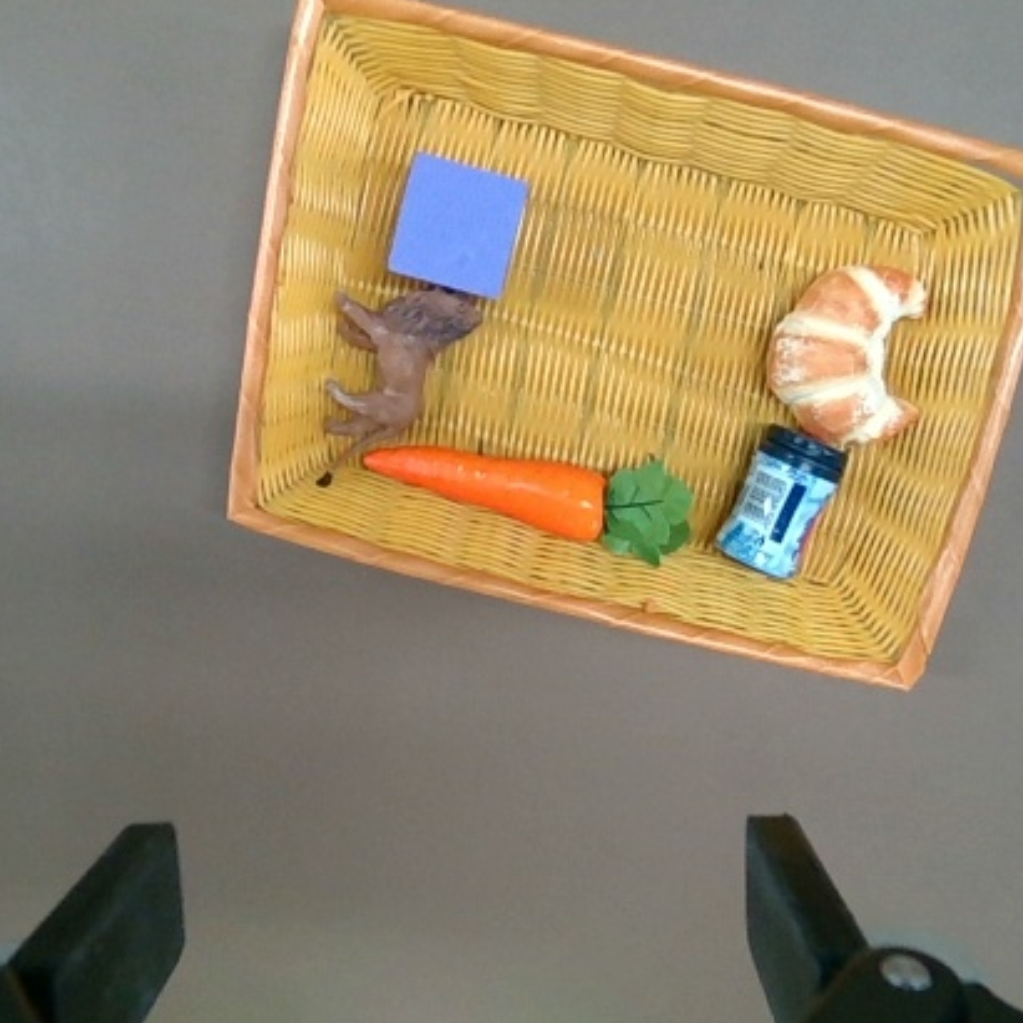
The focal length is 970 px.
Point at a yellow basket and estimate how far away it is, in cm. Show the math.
Location: (289, 255)
Opposite edges: (258, 251), (996, 430)
Size in pixels = √((996 − 258)² + (430 − 251)²) = 759 px
Physical size ≈ 38.9 cm
Depth = focal length × physical size ÷ size in pixels = 970 × 38.9 ÷ 759 = 49.7 cm
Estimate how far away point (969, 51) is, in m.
0.52
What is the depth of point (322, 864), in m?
0.62
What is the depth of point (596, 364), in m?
0.56
